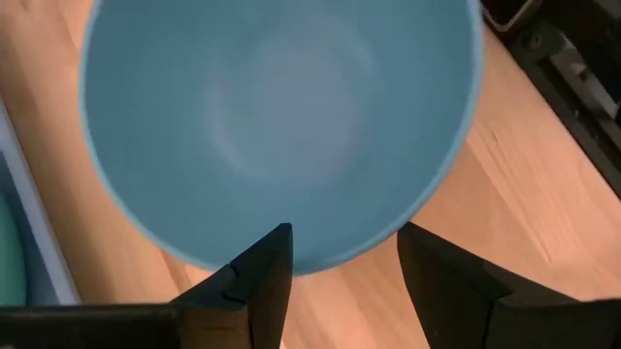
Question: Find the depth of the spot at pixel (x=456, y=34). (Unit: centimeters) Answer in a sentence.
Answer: The distance between the lens and the spot at pixel (x=456, y=34) is 10.8 centimeters.

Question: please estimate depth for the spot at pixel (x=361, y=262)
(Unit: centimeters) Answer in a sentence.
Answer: The image puts the spot at pixel (x=361, y=262) at a depth of 16.6 centimeters.

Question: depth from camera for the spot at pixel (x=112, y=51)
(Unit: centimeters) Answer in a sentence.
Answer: From where the picture was taken, the spot at pixel (x=112, y=51) is about 13.8 centimeters away.

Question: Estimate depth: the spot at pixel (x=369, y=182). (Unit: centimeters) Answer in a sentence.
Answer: The z-distance from the camera to the spot at pixel (x=369, y=182) is 14.2 centimeters.

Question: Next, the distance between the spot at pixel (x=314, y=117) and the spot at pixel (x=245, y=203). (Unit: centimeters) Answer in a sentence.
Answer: The spot at pixel (x=314, y=117) and the spot at pixel (x=245, y=203) sit about 5.8 centimeters from each other.

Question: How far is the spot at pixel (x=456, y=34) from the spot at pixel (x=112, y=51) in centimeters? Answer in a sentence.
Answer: The straight-line distance between the spot at pixel (x=456, y=34) and the spot at pixel (x=112, y=51) is 14.2 centimeters.

